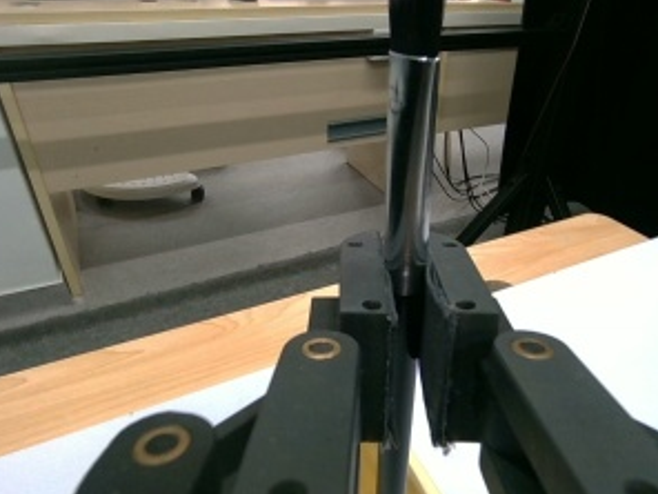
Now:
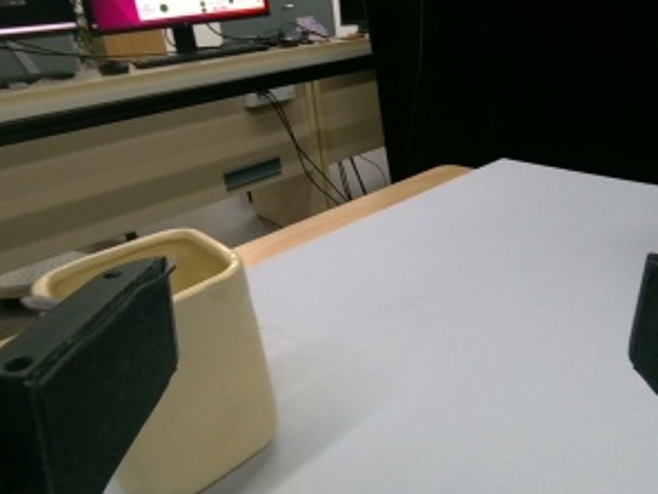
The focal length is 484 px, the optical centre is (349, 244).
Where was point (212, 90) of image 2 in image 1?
[343, 45]
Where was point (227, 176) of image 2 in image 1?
[331, 128]
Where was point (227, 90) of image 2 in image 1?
[358, 47]
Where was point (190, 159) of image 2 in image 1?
[299, 103]
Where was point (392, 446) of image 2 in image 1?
out of view
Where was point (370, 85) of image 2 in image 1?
[505, 55]
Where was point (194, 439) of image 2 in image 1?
out of view
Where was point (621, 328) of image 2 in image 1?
out of view
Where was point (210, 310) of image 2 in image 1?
out of view
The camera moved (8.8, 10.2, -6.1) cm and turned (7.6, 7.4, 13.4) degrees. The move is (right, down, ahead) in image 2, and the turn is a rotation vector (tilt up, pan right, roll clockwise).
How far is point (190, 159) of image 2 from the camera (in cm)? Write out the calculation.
Match in image 1: (299, 103)
Lens distortion: small
Corrected for the turn = (299, 103) rotated by (-7.6, -7.4, -13.4) degrees = (213, 190)
Shift in y = 190 − 159 = 31 px
Pixels from centre = 190 − 244 = -54 px
Depth = (focal length × move down − pixels from centre × move ahead) / shift = (484 × 10.2 − (-54) × (-6.1)) / 31 = (4936.8 − 329.4) / 31 = 4607.4 / 31 = 148.6 cm
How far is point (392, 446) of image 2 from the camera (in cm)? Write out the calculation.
Match in image 1: out of view, so can't triangulate
Depth ≈ 25.3 cm
